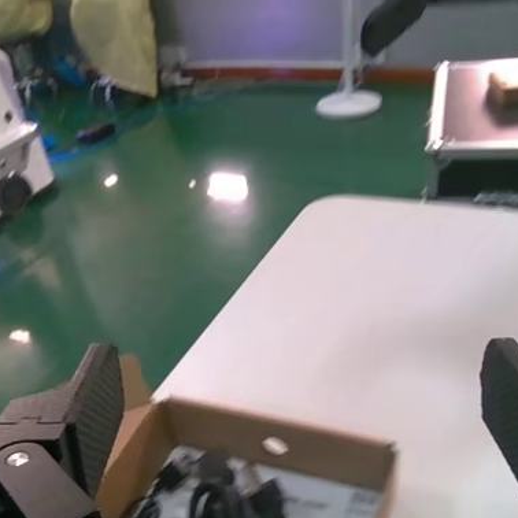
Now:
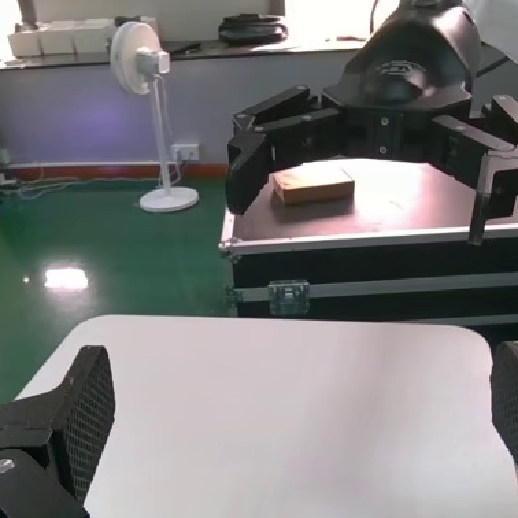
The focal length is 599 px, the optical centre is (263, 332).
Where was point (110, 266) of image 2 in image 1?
[283, 172]
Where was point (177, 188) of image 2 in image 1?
[359, 92]
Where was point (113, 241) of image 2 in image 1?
[286, 147]
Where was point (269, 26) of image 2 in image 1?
out of view
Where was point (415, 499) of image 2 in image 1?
out of view
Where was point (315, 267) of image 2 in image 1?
out of view
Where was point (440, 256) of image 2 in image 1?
out of view
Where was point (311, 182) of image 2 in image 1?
out of view
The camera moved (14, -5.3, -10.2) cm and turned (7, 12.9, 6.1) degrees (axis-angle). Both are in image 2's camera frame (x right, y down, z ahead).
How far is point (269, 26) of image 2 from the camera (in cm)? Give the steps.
Same point in image 1: out of view, so can't triangulate
Depth by eye ≈ 330.6 cm
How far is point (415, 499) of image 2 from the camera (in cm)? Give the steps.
Same point in image 1: out of view, so can't triangulate
Depth by eye ≈ 57.2 cm
